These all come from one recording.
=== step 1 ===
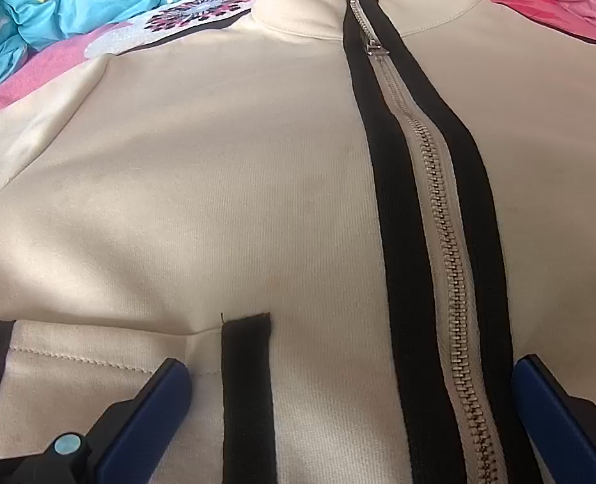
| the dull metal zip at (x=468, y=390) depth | 95mm |
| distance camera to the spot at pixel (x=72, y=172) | 166mm |
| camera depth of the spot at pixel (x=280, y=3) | 247mm |
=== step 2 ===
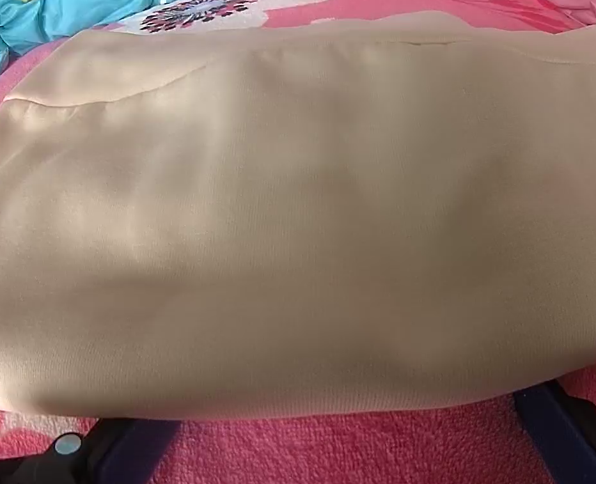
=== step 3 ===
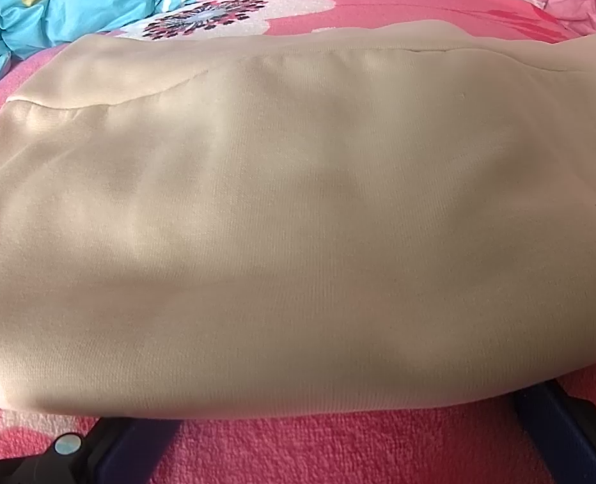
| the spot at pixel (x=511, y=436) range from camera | 85mm |
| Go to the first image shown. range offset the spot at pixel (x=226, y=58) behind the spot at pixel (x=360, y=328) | 134mm |
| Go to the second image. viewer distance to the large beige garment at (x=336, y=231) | 104mm |
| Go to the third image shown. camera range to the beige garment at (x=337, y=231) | 105mm |
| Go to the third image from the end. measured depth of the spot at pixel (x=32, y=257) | 139mm |
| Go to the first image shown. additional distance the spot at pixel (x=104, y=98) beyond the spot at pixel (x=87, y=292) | 94mm |
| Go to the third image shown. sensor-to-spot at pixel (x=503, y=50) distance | 151mm |
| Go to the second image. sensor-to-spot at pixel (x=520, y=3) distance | 339mm |
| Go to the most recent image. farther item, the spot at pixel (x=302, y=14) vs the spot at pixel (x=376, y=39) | The spot at pixel (x=302, y=14) |
